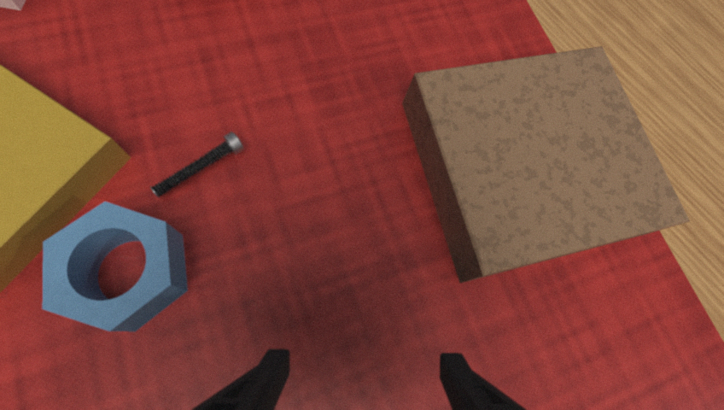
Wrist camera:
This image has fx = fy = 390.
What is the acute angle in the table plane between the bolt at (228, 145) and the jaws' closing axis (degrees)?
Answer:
41
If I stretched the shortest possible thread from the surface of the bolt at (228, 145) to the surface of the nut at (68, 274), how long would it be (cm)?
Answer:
1.0
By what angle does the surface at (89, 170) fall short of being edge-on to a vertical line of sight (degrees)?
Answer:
0
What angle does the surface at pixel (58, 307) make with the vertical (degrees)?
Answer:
90
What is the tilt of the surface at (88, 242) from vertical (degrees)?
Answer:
0
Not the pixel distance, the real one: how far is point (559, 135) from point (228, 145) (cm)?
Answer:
13.9
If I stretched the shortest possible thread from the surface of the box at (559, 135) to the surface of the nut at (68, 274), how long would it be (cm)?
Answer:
10.6
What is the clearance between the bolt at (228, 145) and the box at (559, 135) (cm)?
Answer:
7.6
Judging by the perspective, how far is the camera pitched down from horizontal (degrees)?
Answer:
71
